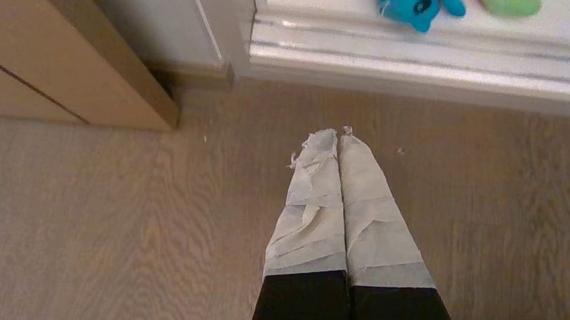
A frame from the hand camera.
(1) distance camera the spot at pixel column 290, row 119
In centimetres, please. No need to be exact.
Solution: 68cm
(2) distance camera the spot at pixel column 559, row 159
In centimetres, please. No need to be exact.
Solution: 65cm
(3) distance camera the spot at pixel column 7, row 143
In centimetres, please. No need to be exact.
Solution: 67cm
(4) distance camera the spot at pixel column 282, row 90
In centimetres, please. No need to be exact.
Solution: 70cm
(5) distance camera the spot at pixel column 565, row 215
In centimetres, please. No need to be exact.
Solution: 63cm
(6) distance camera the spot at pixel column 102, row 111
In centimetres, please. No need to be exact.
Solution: 61cm
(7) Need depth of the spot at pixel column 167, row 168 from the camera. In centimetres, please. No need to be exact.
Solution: 66cm
